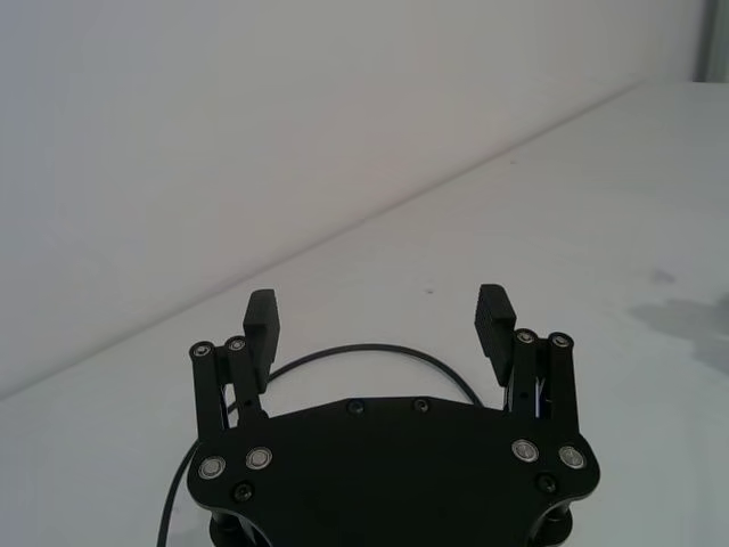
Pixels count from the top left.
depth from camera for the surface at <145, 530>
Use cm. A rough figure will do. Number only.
30

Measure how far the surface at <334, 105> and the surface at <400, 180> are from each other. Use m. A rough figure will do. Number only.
0.14

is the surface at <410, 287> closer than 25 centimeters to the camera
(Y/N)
N

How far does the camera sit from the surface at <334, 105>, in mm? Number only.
500

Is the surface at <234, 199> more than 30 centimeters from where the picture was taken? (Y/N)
Y

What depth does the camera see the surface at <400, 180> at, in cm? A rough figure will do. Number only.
59

